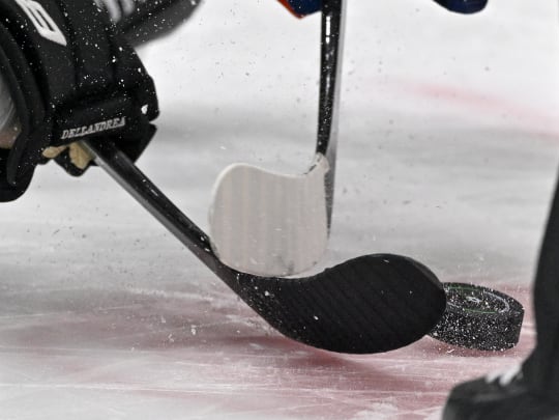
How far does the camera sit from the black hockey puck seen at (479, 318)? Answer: 1.41 metres
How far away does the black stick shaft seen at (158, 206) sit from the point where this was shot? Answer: 1.51 metres
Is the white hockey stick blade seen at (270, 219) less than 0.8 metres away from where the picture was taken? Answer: no
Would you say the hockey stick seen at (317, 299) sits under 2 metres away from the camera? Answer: yes
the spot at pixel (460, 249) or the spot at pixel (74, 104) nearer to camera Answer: the spot at pixel (74, 104)
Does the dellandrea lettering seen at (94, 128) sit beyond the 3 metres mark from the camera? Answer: no
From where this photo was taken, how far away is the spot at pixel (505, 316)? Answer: 1.42 metres
